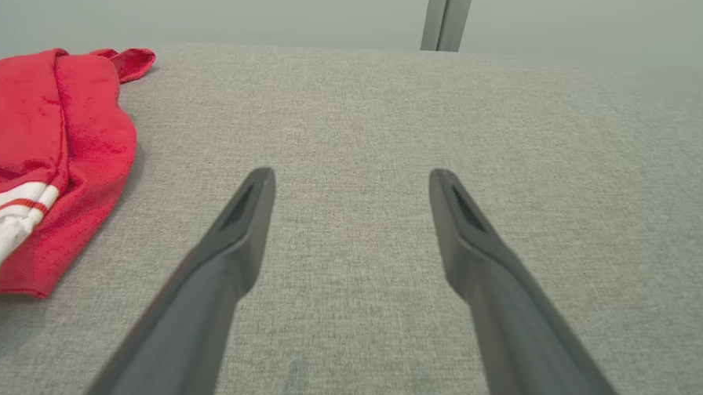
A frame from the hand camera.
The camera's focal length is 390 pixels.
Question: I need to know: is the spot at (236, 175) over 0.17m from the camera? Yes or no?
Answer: Yes

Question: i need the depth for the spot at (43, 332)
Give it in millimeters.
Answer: The depth is 160mm.

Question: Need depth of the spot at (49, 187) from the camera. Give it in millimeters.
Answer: Looks like 179mm.

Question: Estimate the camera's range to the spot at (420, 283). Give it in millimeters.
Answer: The spot at (420, 283) sits about 189mm away.

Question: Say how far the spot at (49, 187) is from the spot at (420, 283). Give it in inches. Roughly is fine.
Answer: About 7in apart.

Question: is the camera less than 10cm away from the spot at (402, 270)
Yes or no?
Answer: No

